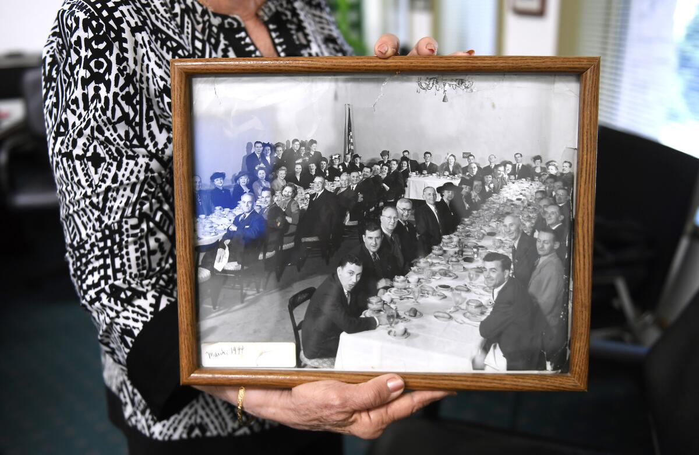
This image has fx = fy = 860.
> What's the actual width across the wooden picture frame seen at (387, 67)?
37.0 cm.
> Tell me if the framed black-and-white photograph seen at (385, 218) would slide into a 90 cm opening without touching the sides.
Yes.
